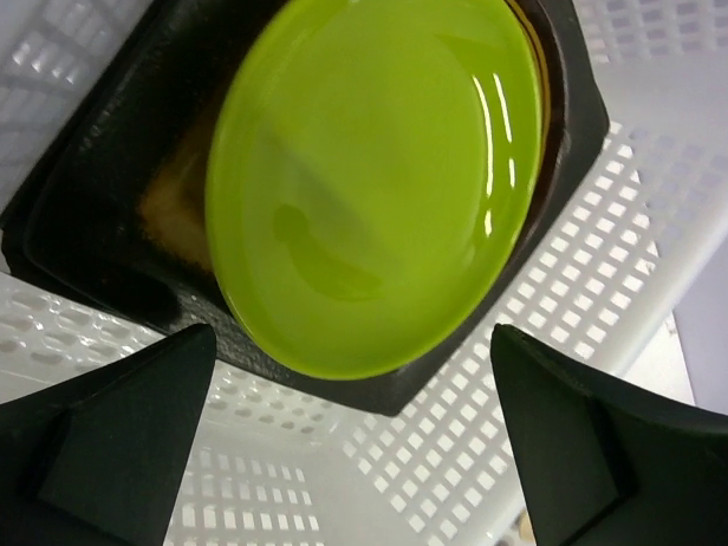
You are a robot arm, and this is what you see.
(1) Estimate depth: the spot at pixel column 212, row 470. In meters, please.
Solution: 0.217
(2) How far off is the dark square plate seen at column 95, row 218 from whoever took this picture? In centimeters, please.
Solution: 13.6
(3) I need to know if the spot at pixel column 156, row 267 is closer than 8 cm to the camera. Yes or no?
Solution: no
